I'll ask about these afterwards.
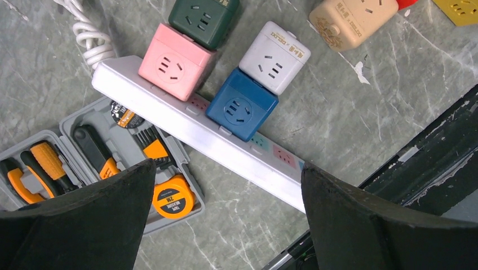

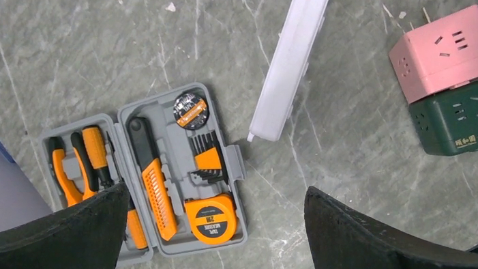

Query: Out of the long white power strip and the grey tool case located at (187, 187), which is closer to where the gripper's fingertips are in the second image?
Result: long white power strip
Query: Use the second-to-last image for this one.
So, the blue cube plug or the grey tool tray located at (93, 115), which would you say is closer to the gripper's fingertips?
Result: blue cube plug
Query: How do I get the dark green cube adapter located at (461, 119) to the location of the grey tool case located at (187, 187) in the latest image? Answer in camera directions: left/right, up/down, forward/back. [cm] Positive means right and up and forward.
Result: [-25.9, -7.2, 11.0]
